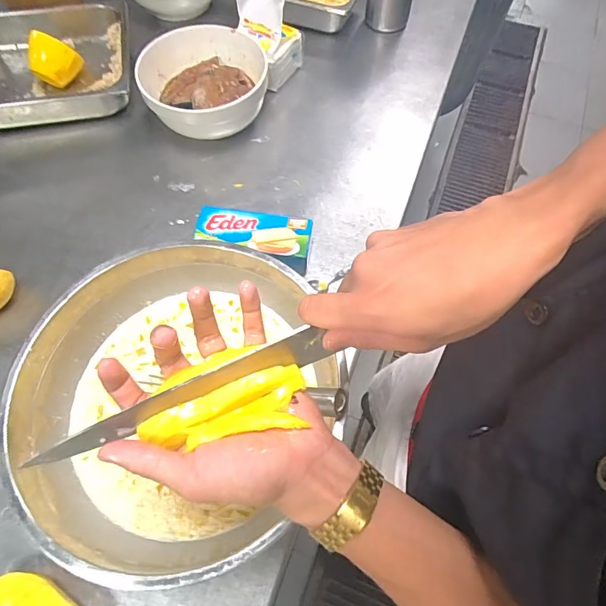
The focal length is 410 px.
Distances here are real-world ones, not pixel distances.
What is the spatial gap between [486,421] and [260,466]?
15.8cm

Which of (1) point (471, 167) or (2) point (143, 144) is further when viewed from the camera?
(1) point (471, 167)

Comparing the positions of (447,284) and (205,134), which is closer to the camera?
(447,284)

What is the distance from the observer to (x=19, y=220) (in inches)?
24.40

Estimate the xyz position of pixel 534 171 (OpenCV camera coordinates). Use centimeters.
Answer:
(90.4, -51.3, 159.7)

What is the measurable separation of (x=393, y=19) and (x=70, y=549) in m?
0.940

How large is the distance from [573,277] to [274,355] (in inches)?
8.14

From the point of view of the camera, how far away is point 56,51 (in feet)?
2.272

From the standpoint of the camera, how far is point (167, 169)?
0.665m

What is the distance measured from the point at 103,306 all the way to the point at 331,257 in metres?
0.302

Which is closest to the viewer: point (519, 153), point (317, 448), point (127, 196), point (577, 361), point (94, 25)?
point (577, 361)

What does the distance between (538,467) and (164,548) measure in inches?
12.86

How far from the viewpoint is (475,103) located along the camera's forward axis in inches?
69.68

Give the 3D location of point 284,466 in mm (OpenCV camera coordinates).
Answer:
(-12, 100, 256)

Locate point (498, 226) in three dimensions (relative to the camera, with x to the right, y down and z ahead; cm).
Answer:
(11.0, -4.3, 23.1)

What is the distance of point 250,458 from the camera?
254mm

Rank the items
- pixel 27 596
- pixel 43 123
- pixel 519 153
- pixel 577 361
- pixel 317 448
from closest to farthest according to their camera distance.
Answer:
1. pixel 577 361
2. pixel 317 448
3. pixel 27 596
4. pixel 43 123
5. pixel 519 153

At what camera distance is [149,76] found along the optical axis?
2.348 ft

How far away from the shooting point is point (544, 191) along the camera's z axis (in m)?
0.248

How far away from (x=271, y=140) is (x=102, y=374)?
1.753 ft

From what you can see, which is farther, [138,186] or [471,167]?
[471,167]

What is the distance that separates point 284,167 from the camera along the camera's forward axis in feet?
2.199

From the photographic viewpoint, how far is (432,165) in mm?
1688
